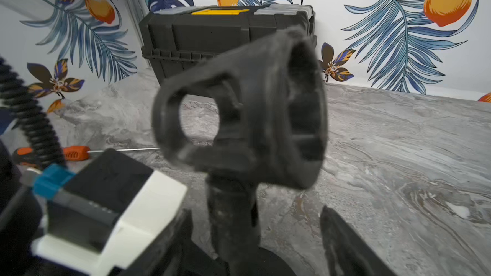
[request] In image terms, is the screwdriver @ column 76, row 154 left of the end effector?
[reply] yes
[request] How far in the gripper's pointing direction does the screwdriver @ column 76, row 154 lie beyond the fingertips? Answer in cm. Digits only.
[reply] 19.7
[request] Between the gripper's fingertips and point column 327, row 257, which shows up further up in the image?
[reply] the gripper's fingertips
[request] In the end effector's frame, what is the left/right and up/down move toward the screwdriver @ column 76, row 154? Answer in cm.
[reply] 31.9 to the left, then 11.6 down
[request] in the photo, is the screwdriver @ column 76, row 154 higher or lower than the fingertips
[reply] higher
